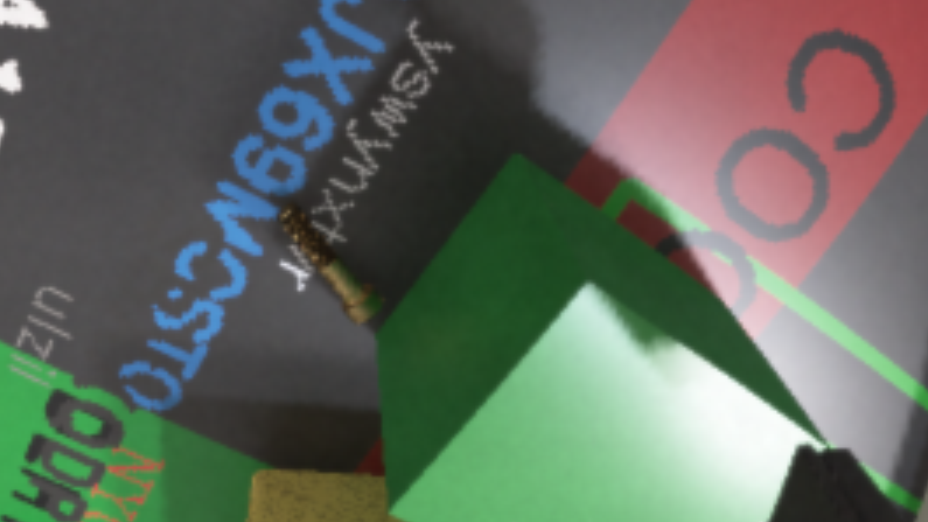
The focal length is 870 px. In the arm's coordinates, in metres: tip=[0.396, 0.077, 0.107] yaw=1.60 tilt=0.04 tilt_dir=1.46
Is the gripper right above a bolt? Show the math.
Bolt: pixel (330, 264)
Going straight down, the gripper lands at: (354, 240)
Error right in the picture ≈ -0.003 m
Error up in the picture ≈ -0.001 m
Picture right, in the arm's axes = (cos(yaw), sin(yaw)) = (cos(1.60), sin(1.60)) = (-0.029, 1.000)
Picture up, in the arm's axes = (-sin(yaw), cos(yaw)) = (-1.000, -0.029)
Move = error right × picture right + error up × picture up = -0.003 × (-0.029, 1.000) + (-0.001) × (-1.000, -0.029) = (0.001, -0.003) m
Goal = tip + move = (0.396, 0.077) + (0.001, -0.003) = (0.397, 0.074) m
Length of the move = √(0.001² + (-0.003)²) = 0.003 m
Lined up (within 0.02 m)? 0.003 < 0.02, so yes
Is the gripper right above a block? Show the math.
Block: pixel (579, 404)
Going straight down, the gripper lands at: (354, 240)
Error right in the picture ≈ 0.026 m
Error up in the picture ≈ -0.001 m
Picture right, in the arm's axes = (cos(yaw), sin(yaw)) = (cos(1.60), sin(1.60)) = (-0.029, 1.000)
Picture up, in the arm's axes = (-sin(yaw), cos(yaw)) = (-1.000, -0.029)
Move = error right × picture right + error up × picture up = 0.026 × (-0.029, 1.000) + (-0.001) × (-1.000, -0.029) = (0.000, 0.026) m
Goal = tip + move = (0.396, 0.077) + (0.000, 0.026) = (0.396, 0.103) m
Length of the move = √(0.000² + 0.026²) = 0.026 m
Lined up (within 0.02 m)? 0.026 ≥ 0.02, so no
